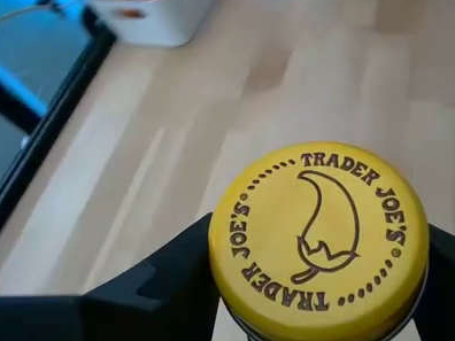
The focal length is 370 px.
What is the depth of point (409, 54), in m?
0.416
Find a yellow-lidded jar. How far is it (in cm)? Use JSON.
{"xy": [319, 231], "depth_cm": 7.6}
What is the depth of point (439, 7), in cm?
44.2
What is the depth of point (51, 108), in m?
0.503
